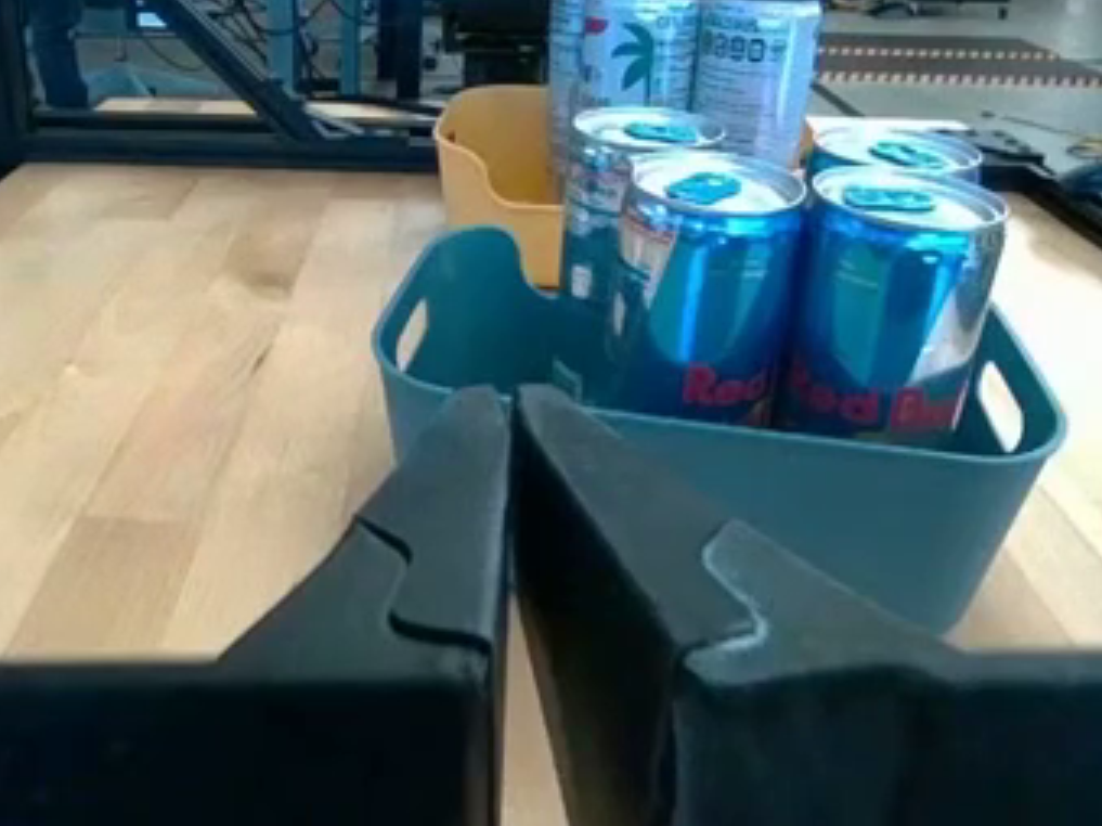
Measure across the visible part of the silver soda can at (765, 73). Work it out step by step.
Real size ≈ 5.6 cm
Edge pixels: (698, 65), (811, 79)
Apparent size = √((811 - 698)² + (79 - 65)²) = 114 px
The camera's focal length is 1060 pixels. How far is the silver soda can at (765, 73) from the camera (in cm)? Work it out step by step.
Distance = focal length × real size / apparent size = 1060 × 5.6 / 114 = 52.1 cm
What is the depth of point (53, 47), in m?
0.79
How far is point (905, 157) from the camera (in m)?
0.33
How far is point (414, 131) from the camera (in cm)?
80.4
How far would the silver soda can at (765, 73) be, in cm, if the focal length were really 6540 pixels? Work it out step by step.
Distance = focal length × real size / apparent size = 6540 × 5.6 / 114 = 321.3 cm
